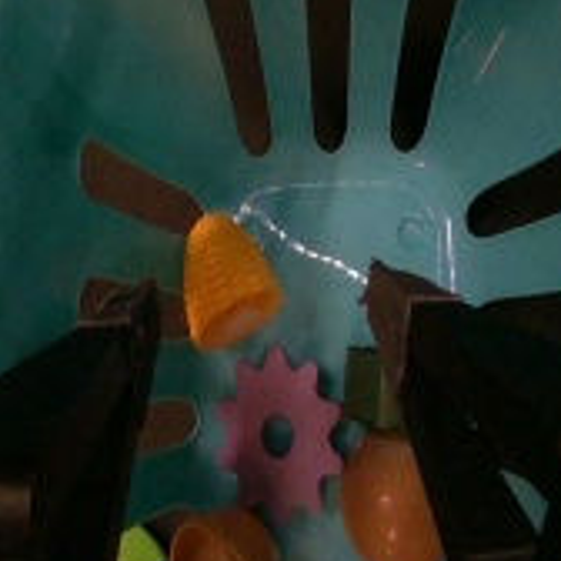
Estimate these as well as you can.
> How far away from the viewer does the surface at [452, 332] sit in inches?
Approx. 4.1 inches.
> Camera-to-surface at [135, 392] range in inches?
Approx. 4.8 inches.
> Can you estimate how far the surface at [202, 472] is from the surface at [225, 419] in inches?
Approx. 0.8 inches.
